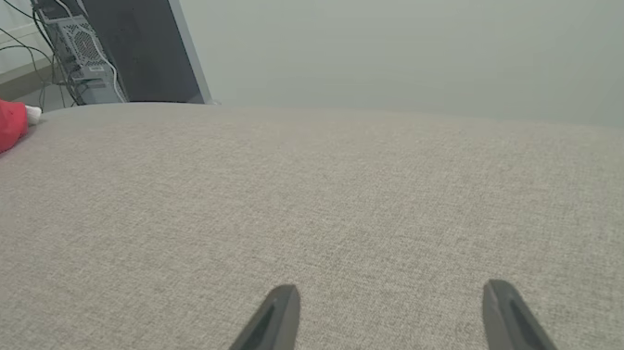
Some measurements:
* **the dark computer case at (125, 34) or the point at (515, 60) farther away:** the dark computer case at (125, 34)
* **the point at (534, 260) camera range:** 175 millimetres
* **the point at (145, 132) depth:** 432 millimetres
